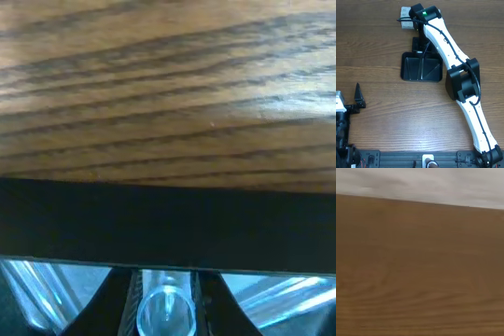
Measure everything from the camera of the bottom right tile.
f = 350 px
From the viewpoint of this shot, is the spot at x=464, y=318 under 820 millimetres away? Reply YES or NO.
YES
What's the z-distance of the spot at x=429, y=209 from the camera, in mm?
about 609 millimetres
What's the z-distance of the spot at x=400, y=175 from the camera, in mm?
about 601 millimetres
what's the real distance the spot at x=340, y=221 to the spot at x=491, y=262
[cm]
about 23.4 centimetres
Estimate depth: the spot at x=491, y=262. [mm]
about 481 millimetres
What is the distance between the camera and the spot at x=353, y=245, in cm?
about 48.2 centimetres
